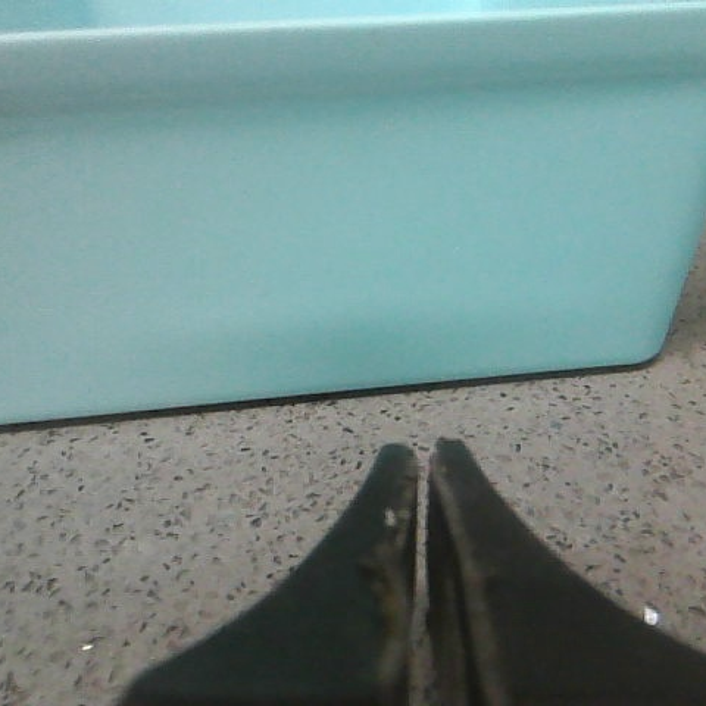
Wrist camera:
Q: I need to point straight at the blue box located at x=331, y=193. How much left/right, how much up/down? Answer in a sentence.
A: The in-plane displacement between the gripper axis and the blue box located at x=331, y=193 amounts to 0.7 inches to the left and 1.7 inches up.
Q: Along the line the hand is pointing, how far ahead of the fingertips does the blue box located at x=331, y=193 lie? Answer in a sentence.
A: Projected onto the approach axis, the distance from the fingertips to the blue box located at x=331, y=193 comes to 2.6 inches.
